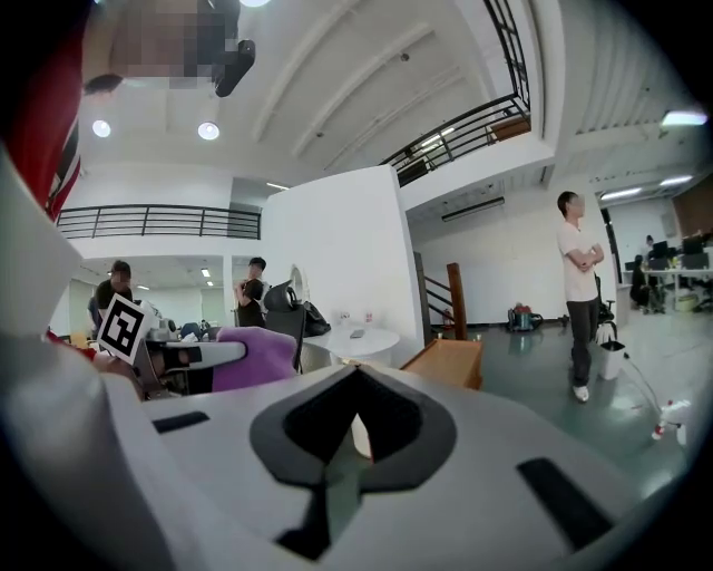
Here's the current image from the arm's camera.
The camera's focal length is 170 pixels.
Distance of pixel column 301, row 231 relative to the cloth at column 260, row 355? 2.11 m.
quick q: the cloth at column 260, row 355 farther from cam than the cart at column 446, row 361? No.
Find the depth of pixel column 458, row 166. 1.79 m.
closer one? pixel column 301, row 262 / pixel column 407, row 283 Pixel column 407, row 283.
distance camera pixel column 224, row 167 3.13 m.
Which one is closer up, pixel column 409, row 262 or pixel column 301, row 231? Pixel column 409, row 262.
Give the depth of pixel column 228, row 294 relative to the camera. 3.10 m.
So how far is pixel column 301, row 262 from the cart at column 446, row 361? 1.92 m.
